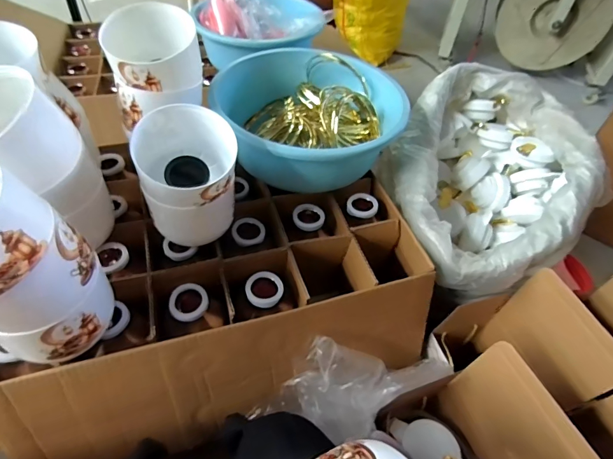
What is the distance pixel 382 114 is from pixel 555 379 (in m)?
0.571

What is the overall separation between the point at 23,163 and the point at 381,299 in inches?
20.56

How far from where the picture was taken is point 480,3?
75.69 inches

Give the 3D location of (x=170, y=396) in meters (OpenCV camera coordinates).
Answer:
(-0.204, 0.250, 0.560)

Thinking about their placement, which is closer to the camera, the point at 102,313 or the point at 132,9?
the point at 102,313

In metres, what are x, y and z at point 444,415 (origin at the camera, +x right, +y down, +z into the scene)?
(0.242, 0.330, 0.691)

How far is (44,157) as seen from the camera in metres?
0.452

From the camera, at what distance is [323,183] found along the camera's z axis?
692 mm

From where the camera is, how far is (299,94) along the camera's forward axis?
0.786m

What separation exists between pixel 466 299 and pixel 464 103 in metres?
0.450

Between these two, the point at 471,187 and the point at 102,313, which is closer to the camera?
the point at 102,313

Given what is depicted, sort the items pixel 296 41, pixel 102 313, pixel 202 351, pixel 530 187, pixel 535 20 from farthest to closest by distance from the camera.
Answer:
pixel 535 20 > pixel 296 41 > pixel 530 187 > pixel 202 351 > pixel 102 313

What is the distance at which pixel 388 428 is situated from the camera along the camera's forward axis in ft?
2.079

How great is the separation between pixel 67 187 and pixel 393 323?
54.1 centimetres

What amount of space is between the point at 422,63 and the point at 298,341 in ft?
6.865

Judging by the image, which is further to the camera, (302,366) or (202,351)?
(302,366)

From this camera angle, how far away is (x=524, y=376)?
537mm

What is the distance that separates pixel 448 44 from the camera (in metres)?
2.099

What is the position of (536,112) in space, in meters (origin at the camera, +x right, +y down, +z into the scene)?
(0.508, -0.259, 0.878)

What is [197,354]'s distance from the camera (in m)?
0.545

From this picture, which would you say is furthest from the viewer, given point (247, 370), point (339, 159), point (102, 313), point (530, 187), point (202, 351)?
point (530, 187)

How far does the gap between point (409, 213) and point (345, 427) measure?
0.374 metres

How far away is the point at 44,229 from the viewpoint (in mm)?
370
